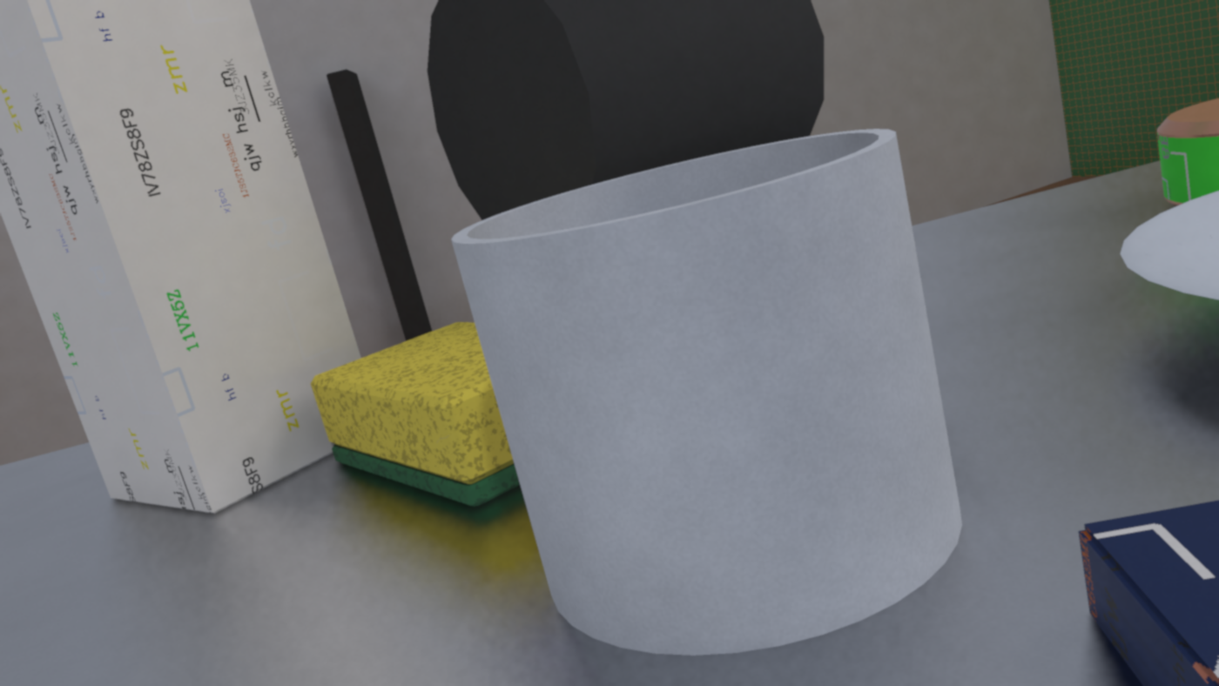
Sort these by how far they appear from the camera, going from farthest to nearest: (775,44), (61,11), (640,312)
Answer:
(775,44), (61,11), (640,312)

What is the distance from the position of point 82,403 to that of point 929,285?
306 millimetres

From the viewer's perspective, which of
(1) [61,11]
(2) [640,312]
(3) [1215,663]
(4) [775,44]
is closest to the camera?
(3) [1215,663]

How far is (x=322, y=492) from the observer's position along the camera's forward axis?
0.309m

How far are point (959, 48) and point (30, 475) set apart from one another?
3786mm

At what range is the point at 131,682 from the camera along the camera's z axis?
21.4cm

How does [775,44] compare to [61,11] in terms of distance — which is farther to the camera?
[775,44]

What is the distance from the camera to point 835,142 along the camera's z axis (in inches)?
8.16

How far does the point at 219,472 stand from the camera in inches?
12.41

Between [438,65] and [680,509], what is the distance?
10.47 inches

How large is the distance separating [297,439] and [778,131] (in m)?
0.209

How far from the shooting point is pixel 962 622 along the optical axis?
16.3cm

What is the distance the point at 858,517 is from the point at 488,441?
0.123m

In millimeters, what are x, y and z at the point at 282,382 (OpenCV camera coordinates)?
(-109, 13, 333)

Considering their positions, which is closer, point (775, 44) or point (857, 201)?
point (857, 201)

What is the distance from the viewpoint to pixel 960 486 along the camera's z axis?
0.209m

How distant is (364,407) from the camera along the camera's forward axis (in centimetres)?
29.9

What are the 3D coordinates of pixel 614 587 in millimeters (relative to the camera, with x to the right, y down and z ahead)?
(1, 43, 176)

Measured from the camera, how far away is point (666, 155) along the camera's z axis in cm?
34.5

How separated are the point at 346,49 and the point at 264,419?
2.751m

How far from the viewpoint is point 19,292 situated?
262.2cm

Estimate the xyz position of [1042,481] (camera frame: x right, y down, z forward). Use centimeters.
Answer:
(8.8, 2.8, 20.3)

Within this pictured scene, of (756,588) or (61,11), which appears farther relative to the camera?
(61,11)
